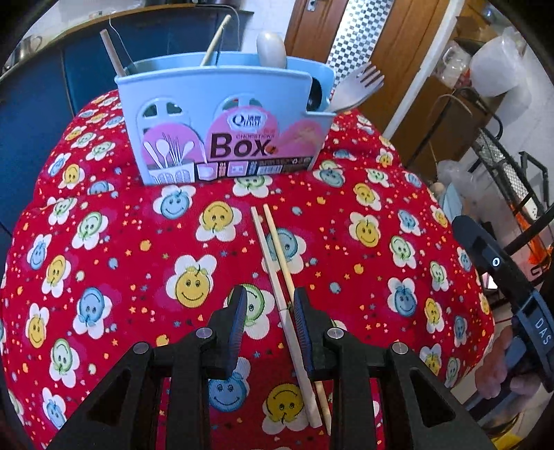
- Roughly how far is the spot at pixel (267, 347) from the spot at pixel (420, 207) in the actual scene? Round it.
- Roughly 26 cm.
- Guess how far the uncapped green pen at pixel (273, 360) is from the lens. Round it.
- I don't see an uncapped green pen.
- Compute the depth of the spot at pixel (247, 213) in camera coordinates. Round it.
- Maybe 18 cm.
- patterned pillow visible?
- No
